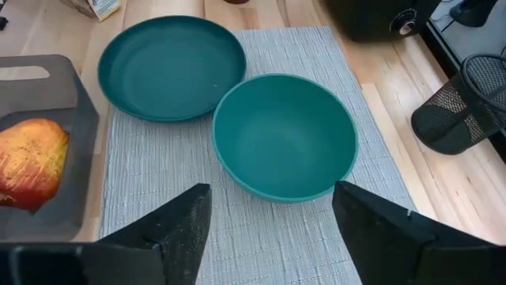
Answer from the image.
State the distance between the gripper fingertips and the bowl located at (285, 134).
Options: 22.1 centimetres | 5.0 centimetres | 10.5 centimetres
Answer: 22.1 centimetres
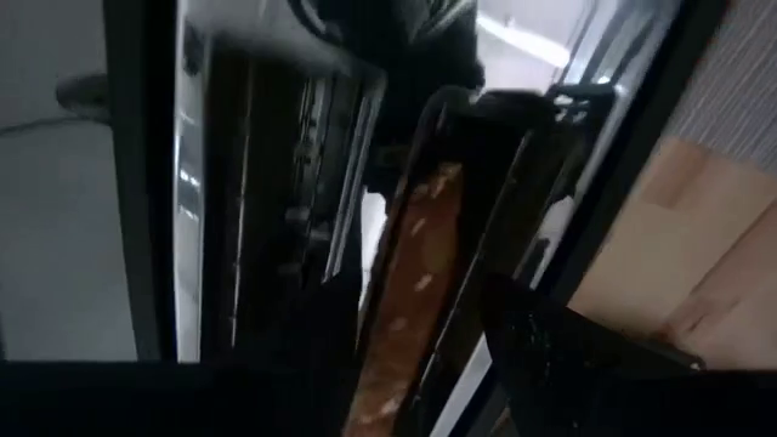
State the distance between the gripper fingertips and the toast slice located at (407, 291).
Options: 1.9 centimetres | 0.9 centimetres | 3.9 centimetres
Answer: 0.9 centimetres
